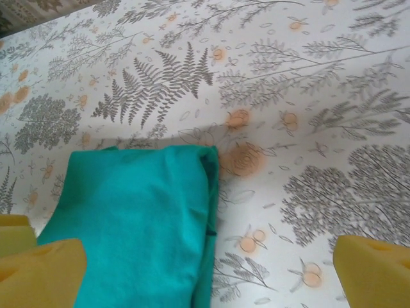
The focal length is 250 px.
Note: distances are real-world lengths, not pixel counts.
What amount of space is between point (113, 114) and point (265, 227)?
0.209 meters

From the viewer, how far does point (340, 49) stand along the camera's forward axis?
212 mm

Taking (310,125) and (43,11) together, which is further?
(43,11)

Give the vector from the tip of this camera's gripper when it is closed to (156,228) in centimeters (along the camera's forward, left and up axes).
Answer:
(8.9, 3.8, -1.9)

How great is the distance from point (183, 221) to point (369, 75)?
18.3 cm

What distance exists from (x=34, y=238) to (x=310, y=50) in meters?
0.260

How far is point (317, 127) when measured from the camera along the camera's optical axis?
198 millimetres

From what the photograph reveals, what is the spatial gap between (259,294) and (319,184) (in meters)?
0.090

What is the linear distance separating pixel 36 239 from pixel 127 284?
67 mm

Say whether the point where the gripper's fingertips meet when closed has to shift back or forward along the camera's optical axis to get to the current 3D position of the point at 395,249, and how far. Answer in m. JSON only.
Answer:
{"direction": "back", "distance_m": 0.017}

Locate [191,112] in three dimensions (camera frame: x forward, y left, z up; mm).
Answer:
(248, 15, 41)

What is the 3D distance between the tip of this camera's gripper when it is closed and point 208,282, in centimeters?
10.3

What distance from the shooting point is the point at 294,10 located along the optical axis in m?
0.242

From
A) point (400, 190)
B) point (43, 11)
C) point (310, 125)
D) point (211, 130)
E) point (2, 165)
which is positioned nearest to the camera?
point (400, 190)

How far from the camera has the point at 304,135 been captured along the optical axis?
20.0 centimetres

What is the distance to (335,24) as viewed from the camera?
0.221 meters

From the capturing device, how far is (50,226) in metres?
0.215

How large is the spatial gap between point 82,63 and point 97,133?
0.128 meters

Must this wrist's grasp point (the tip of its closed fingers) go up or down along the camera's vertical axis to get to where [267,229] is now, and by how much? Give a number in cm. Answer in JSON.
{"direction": "down", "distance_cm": 2.1}

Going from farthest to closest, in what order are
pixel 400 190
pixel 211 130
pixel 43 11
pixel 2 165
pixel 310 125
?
1. pixel 43 11
2. pixel 2 165
3. pixel 211 130
4. pixel 310 125
5. pixel 400 190

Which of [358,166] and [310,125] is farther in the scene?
[310,125]

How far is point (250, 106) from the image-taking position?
226 millimetres

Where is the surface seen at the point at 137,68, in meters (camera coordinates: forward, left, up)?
(0.299, 0.083, 0.102)

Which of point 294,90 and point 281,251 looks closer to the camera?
point 281,251

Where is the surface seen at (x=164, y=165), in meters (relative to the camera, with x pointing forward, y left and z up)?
(0.196, 0.033, -0.009)

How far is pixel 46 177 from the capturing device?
298 mm

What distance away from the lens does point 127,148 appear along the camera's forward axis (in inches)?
10.41
